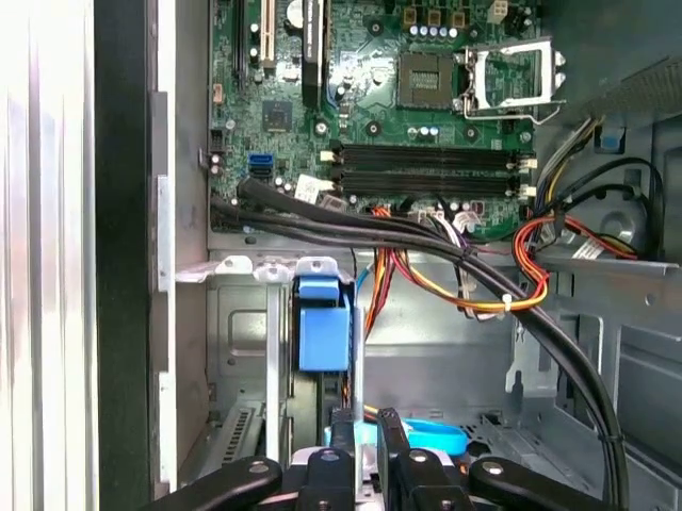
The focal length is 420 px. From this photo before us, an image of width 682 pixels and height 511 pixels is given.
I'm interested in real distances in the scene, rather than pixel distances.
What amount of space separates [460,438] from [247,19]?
30.4cm

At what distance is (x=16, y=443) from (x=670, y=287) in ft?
1.49

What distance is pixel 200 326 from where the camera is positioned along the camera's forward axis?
12.04 inches

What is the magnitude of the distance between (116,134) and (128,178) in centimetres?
1.6

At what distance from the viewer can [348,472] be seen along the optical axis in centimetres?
10.3

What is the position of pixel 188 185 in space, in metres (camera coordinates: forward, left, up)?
(0.264, 0.096, 0.047)

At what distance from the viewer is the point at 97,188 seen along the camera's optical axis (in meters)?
0.15

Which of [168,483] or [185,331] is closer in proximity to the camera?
[168,483]

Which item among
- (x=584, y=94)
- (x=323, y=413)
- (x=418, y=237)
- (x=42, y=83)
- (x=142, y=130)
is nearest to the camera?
(x=142, y=130)

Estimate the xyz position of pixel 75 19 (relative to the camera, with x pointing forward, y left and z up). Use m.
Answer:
(0.313, 0.200, 0.181)

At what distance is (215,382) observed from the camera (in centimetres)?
33.0

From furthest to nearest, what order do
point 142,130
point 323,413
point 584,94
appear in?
1. point 584,94
2. point 323,413
3. point 142,130

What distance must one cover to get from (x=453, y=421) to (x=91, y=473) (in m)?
0.29

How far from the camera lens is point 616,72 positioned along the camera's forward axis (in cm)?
24.9

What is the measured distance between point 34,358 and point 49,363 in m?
0.01

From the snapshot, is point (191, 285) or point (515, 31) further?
point (515, 31)

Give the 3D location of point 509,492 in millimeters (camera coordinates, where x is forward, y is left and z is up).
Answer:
(101, -41, -56)

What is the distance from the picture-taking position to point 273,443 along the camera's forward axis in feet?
0.60

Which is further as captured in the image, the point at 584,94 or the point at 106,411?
the point at 584,94

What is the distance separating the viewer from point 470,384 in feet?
1.15

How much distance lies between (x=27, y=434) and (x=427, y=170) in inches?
14.76

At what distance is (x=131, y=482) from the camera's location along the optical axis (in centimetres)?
15.9

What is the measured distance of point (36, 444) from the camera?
13.02 inches
